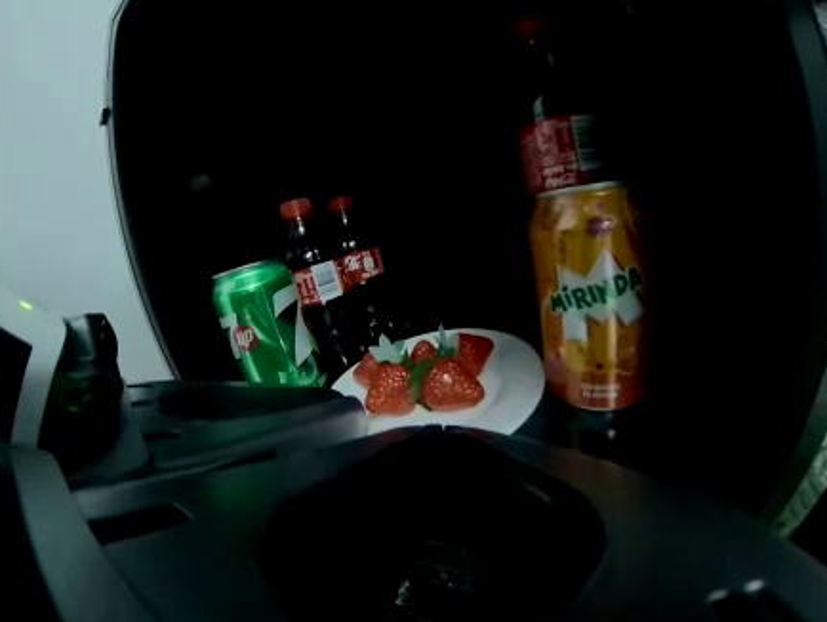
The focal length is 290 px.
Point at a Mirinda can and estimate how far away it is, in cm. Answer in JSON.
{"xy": [585, 229], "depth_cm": 10.8}
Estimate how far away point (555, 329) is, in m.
0.132
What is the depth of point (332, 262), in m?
0.240
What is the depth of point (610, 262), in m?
0.107
